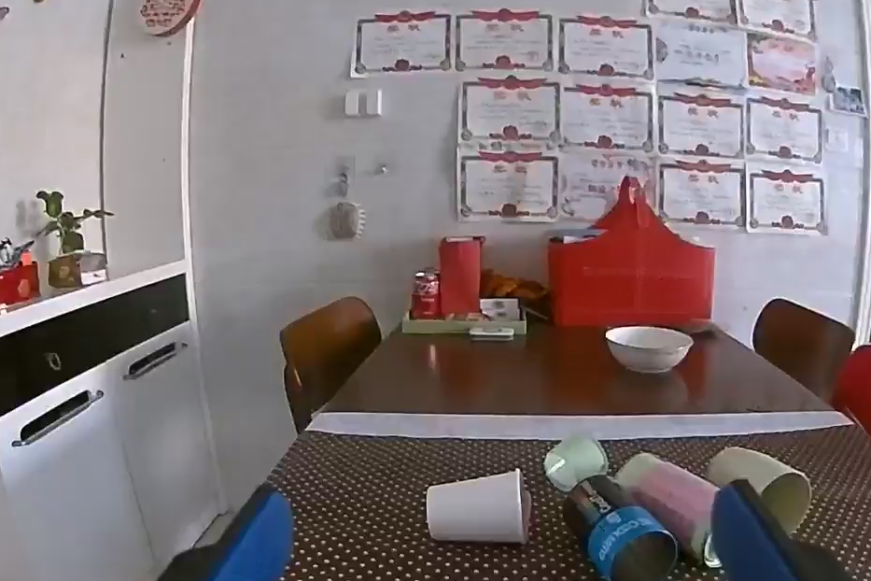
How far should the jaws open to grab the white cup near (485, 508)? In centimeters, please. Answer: I'd estimate 6.0 cm.
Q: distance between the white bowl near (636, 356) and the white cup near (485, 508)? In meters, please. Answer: Around 0.616 m, point to point.
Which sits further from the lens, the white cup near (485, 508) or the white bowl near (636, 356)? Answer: It would be the white bowl.
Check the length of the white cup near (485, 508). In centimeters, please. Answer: Best guess, 9.6 cm.
